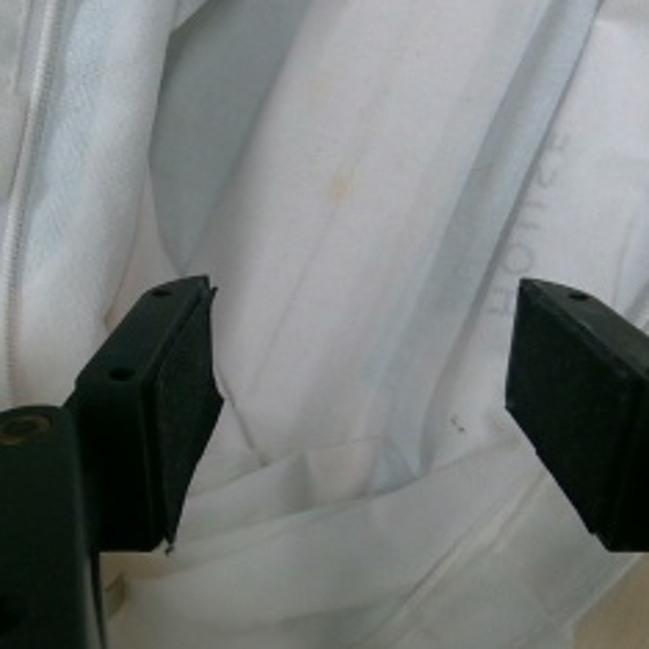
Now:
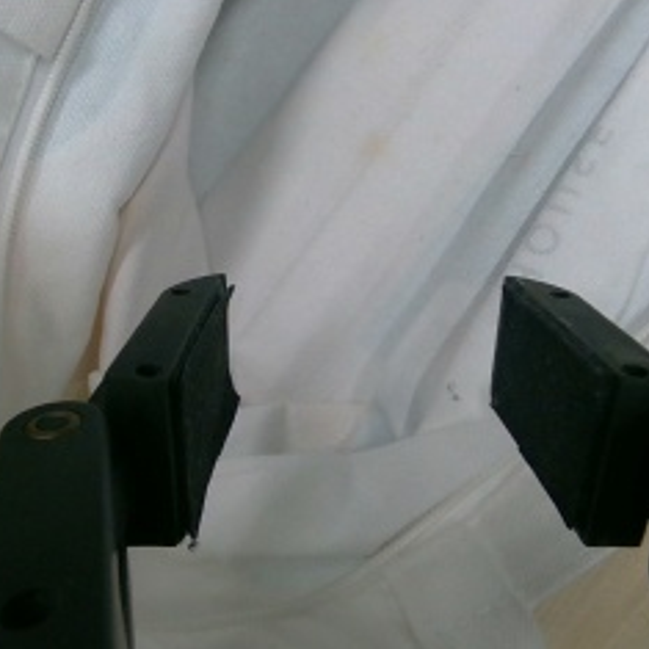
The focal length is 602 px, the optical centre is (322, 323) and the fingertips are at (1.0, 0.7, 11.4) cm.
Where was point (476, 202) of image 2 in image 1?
[448, 224]
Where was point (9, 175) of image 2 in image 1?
out of view
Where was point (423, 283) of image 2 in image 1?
[413, 312]
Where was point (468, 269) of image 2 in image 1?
[451, 296]
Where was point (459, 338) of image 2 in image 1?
[455, 368]
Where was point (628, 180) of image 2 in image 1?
[593, 180]
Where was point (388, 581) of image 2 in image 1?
[427, 619]
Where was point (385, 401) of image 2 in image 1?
[396, 437]
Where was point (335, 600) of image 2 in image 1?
[380, 645]
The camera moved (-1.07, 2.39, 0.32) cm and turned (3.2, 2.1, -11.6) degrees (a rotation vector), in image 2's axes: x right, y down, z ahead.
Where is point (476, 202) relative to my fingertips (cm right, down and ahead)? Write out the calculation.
In image 1: (448, 224)
Lens distortion: small
Without the rotation = (448, 224) rotated by (-3.2, -2.1, 11.6) degrees = (438, 283)
Shift in y = 283 - 202 = 81 px
Pixels from centre = 283 - 323 = -40 px
Depth = (focal length * move down - pixels from centre * move ahead) / shift = (602 * 2.39 - (-40) * 0.32) / 81 = (1438.78 - (-12.8)) / 81 = 1451.58 / 81 = 17.9 cm
Right of the camera = (x - centre x) * depth / focal length = (476 - 322) * 17.9 / 602 = 4.6 cm
Down from the camera = (y - centre y) * depth / focal length = (202 - 323) * 17.9 / 602 = -3.6 cm
Offset = (right, down, depth) - fingertips = (4.6, -3.6, 17.9) - (1.0, 0.7, 11.4) = (3.6, -4.3, 6.5) cm
Between the fingers? no
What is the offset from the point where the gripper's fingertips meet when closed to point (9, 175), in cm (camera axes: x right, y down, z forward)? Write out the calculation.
In image 1: out of view, so can't triangulate
Depth by eye ~ 14.1 cm
Right of the camera = (x - centre x) * depth / focal length = (9 - 322) * 14.1 / 602 = -7.3 cm
Down from the camera = (y - centre y) * depth / focal length = (175 - 323) * 14.1 / 602 = -3.5 cm
Offset = (right, down, depth) - fingertips = (-7.3, -3.5, 14.1) - (1.0, 0.7, 11.4) = (-8.3, -4.2, 2.7) cm
Between the fingers? no
